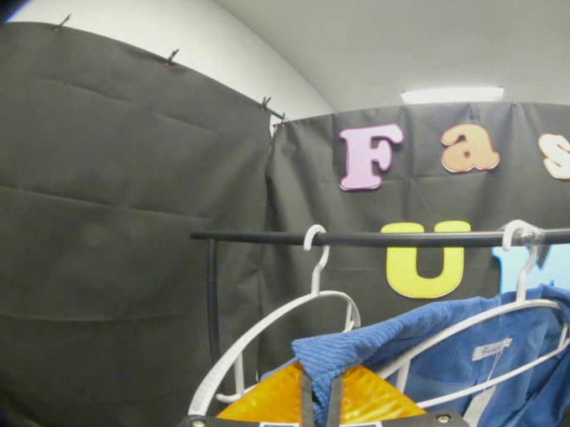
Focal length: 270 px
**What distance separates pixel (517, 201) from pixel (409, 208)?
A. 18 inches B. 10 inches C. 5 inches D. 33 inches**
A.

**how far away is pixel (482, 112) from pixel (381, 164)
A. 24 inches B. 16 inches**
A.

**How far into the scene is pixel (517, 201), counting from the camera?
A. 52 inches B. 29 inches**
B.

